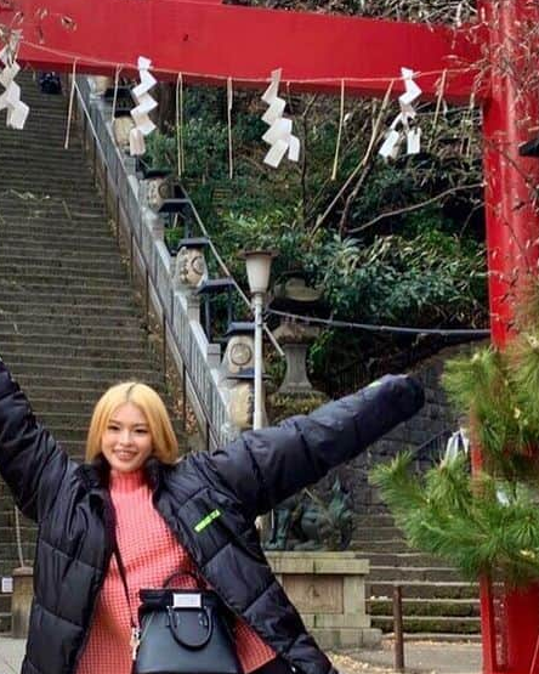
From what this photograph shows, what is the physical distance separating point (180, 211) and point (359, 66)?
10.8 metres

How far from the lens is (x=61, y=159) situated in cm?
2148

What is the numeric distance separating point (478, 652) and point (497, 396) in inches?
228

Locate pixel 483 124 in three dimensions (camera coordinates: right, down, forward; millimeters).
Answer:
(1359, -1359, 8190)

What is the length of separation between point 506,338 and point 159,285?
31.4 ft

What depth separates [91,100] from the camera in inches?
862

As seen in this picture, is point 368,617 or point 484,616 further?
point 368,617

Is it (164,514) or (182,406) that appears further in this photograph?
(182,406)

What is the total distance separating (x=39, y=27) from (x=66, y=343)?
9251mm

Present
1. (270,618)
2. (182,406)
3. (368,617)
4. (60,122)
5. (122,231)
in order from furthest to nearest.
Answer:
(60,122)
(122,231)
(182,406)
(368,617)
(270,618)

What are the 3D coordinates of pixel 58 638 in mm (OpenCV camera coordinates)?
(-574, 823, 3317)

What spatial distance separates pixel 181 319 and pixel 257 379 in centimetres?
331

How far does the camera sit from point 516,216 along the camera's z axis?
780cm

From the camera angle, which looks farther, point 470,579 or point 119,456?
point 470,579

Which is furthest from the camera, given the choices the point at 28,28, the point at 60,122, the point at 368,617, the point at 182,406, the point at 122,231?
the point at 60,122

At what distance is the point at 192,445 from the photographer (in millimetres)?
15155

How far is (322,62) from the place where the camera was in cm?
766

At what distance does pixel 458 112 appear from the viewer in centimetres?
1251

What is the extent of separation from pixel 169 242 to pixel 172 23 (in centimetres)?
1063

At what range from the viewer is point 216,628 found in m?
3.29

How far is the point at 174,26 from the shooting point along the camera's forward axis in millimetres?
7349

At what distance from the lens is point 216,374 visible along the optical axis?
14512mm

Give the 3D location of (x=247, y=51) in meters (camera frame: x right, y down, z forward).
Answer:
(-0.14, -1.71, 7.50)
